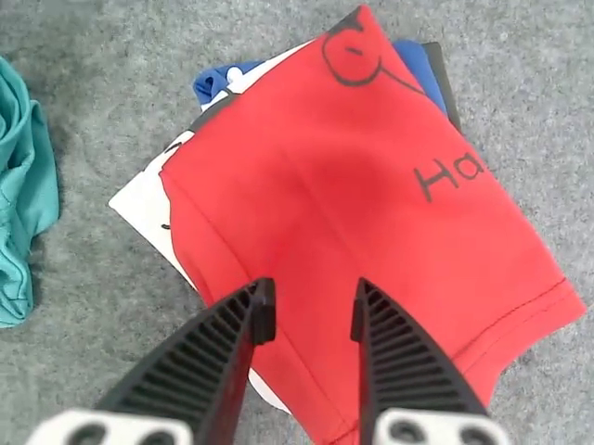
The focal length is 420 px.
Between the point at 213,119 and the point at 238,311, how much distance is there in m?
0.10

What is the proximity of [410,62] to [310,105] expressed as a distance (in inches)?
3.04

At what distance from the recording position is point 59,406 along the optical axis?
21.7 cm

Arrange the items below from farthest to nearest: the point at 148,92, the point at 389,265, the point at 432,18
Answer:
the point at 432,18 → the point at 148,92 → the point at 389,265

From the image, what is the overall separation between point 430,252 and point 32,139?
19.7cm

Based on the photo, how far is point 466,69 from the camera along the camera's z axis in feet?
0.94

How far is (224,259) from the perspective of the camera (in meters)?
0.16

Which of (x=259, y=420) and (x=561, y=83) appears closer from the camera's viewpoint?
(x=259, y=420)

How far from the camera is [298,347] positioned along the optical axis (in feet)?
0.55

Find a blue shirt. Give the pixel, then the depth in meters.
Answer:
[219,82], 0.203 meters

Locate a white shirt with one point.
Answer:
[139,199]

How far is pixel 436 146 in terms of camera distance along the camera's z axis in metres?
0.19

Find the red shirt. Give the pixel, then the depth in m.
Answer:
(354, 186), 0.177 m

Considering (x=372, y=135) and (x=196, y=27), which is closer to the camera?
(x=372, y=135)

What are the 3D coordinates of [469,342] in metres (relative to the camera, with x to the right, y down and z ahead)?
(0.069, 0.051, 0.178)

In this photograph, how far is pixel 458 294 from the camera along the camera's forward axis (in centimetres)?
18.3

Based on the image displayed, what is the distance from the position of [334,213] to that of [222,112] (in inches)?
2.54

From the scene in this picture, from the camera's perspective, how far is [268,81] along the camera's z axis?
183 millimetres

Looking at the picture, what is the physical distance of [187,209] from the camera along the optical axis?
15.4cm

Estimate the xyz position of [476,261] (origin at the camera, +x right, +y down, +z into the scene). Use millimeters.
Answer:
(76, 17, 187)
